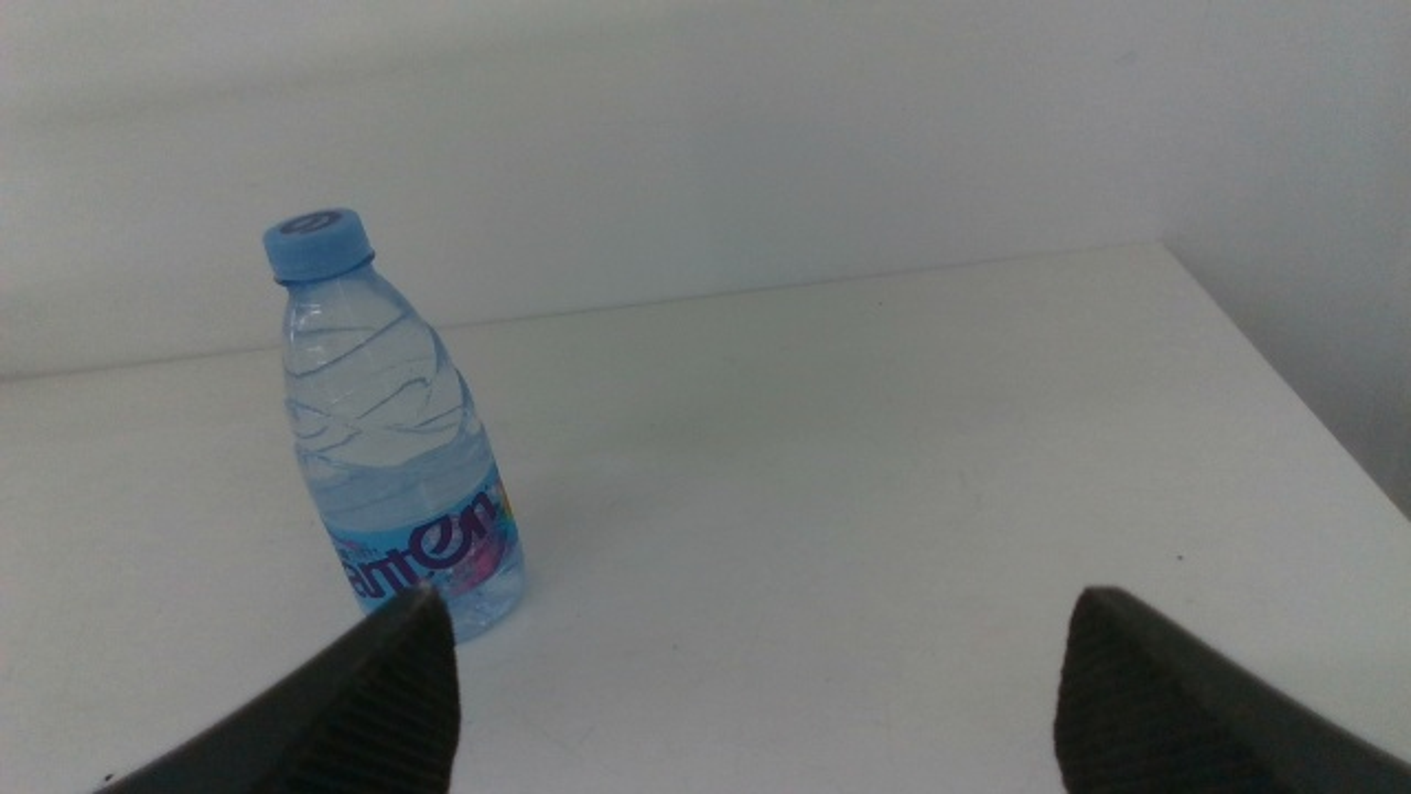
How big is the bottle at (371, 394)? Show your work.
True size ≈ 16.5 cm
Endpoints: (302, 217), (466, 638)
Size in pixels = √((466 − 302)² + (638 − 217)²) = 452 px
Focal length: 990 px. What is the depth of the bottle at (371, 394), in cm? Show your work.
Distance from the camera = focal length × true size / size in pixels = 990 × 16.5 / 452 = 36.1 cm
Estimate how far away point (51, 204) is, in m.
0.631
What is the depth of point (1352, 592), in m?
0.337
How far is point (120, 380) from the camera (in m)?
0.680
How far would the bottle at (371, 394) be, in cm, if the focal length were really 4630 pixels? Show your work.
Distance from the camera = focal length × true size / size in pixels = 4630 × 16.5 / 452 = 169.0 cm
